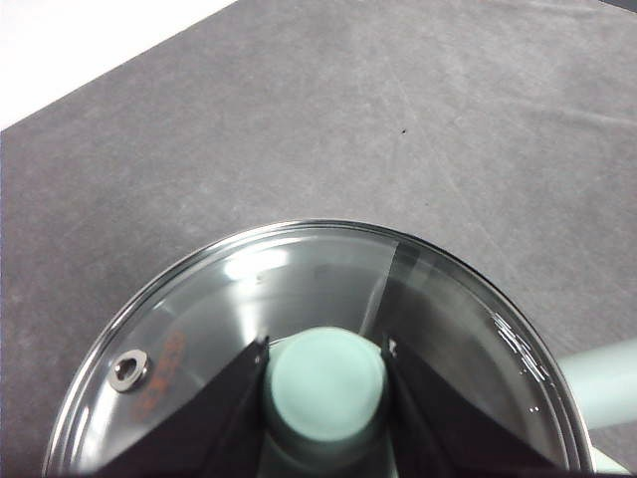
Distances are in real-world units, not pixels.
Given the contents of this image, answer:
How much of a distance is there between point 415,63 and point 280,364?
1.482 feet

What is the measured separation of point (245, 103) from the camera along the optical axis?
0.44 meters

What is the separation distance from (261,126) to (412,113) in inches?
5.78

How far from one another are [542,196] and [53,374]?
0.39 m

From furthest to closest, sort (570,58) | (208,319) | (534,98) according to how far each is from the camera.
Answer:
(570,58)
(534,98)
(208,319)

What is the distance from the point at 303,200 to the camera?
1.225 ft

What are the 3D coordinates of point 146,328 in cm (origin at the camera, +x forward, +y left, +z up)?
(16.5, 6.5, -3.2)

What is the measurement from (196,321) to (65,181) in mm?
276

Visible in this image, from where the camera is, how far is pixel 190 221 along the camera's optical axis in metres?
0.36

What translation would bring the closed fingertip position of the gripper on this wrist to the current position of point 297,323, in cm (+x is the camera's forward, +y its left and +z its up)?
(5.3, 1.2, -0.3)

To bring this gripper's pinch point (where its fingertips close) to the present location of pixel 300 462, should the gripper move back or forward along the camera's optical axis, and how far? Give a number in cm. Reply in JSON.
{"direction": "back", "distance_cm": 2.5}

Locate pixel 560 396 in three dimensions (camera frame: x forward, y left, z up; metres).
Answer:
(0.147, -0.076, -0.051)

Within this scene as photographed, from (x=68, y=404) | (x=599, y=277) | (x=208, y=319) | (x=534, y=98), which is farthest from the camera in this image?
(x=534, y=98)

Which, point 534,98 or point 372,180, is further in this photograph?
point 534,98

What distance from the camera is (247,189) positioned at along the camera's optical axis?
37.8 cm

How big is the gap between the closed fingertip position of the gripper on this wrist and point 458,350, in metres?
0.07

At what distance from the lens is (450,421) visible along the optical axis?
78 mm

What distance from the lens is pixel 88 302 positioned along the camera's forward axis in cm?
31.5

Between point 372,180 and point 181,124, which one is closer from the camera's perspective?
point 372,180

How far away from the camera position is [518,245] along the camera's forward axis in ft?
1.16

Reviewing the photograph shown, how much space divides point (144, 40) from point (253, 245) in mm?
399

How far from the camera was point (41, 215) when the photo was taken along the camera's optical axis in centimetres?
35.6

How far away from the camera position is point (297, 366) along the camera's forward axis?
105 millimetres

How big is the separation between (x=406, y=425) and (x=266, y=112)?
1.259ft

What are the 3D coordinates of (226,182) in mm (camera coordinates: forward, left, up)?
(382, 84, 48)

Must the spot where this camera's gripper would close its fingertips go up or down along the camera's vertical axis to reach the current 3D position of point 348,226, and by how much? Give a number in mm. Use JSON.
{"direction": "up", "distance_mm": 35}
